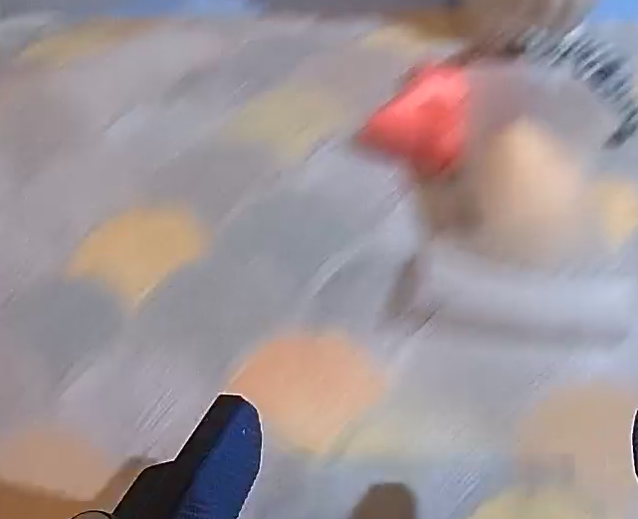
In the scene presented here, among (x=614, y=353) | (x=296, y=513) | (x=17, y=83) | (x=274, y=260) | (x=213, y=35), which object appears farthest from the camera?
(x=213, y=35)

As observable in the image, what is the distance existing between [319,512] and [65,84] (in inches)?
9.31

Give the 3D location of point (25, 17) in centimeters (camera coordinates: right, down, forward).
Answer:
(-19.9, -15.2, 34.7)

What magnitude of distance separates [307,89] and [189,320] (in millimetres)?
133

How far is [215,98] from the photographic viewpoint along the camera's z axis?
0.290 metres

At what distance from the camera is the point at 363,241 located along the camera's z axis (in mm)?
237

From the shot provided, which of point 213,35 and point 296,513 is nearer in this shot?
point 296,513

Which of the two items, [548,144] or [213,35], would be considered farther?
[213,35]

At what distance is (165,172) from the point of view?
0.263 m

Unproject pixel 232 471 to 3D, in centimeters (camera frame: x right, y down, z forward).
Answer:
(-1.7, 3.8, 10.7)

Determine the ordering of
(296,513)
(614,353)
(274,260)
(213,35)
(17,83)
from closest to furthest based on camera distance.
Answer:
1. (296,513)
2. (614,353)
3. (274,260)
4. (17,83)
5. (213,35)

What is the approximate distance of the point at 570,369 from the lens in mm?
200

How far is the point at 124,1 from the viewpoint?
367 millimetres

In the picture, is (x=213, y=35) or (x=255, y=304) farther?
(x=213, y=35)

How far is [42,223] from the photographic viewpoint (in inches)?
9.74

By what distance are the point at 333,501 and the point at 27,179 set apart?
19.3cm

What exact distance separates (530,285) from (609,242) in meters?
0.043

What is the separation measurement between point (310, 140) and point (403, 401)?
0.127 meters

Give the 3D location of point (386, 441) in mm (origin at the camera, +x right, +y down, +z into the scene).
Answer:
(20, 58, 190)

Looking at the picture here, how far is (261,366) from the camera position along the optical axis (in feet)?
0.683

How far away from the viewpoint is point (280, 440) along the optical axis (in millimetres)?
192

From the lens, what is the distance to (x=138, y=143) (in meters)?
0.273

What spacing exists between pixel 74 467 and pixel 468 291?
0.507 ft
